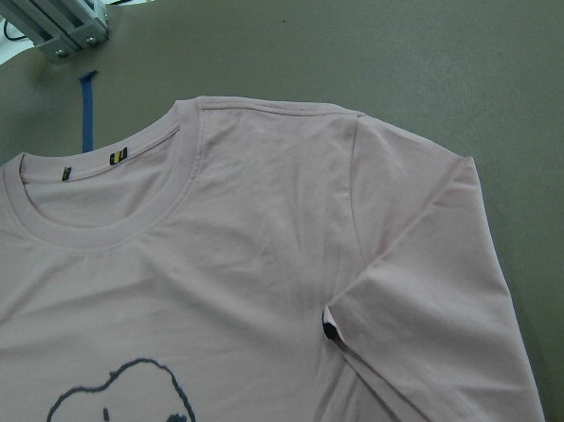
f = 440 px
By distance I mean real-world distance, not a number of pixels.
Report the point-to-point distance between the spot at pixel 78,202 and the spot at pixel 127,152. They're about 0.056 metres apart.
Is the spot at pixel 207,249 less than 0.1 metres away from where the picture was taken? No
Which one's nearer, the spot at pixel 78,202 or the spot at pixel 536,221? The closer one is the spot at pixel 536,221.
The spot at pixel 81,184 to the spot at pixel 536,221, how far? Somewhere around 0.332 metres.
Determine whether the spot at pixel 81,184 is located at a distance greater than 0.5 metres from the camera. No
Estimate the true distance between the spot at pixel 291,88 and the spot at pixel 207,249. Looks like 0.137 metres.
